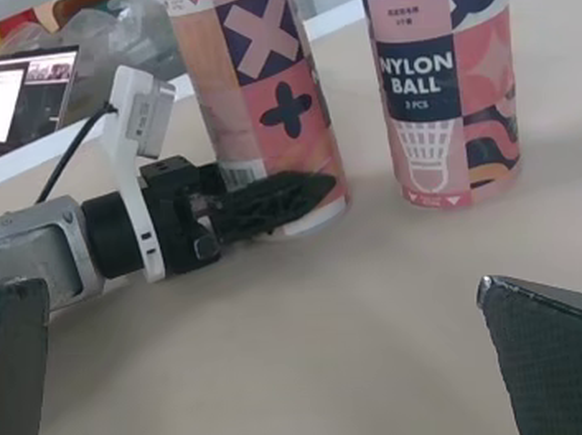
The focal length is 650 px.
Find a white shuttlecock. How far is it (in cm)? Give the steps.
Pixel: (424, 140)
Endpoints: (424, 122), (424, 190)
Size in the image = 190 - 122 = 68 px
True size ~ 3.6 cm
Depth = focal length * true size / size in the image = 650 * 3.6 / 68 = 34.4 cm
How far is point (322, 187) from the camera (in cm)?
35.9
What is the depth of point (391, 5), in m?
0.301
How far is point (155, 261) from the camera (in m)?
0.353
